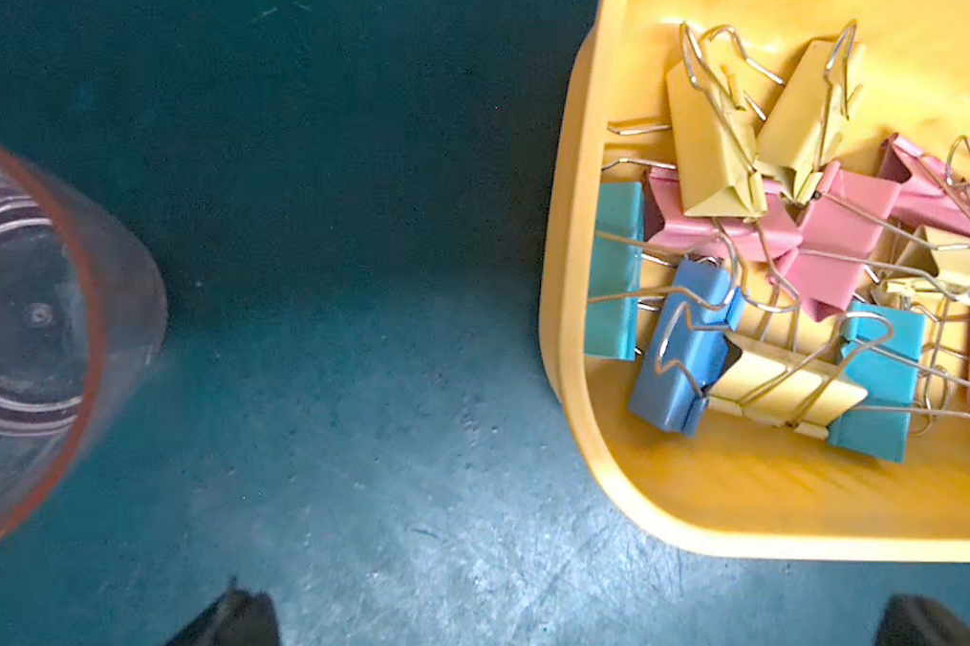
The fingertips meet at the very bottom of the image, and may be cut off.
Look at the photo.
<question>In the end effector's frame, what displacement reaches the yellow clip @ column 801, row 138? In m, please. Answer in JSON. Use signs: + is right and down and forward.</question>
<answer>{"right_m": 0.074, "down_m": -0.028, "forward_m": 0.146}</answer>
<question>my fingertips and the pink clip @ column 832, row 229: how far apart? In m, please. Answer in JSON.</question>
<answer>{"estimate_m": 0.165}</answer>
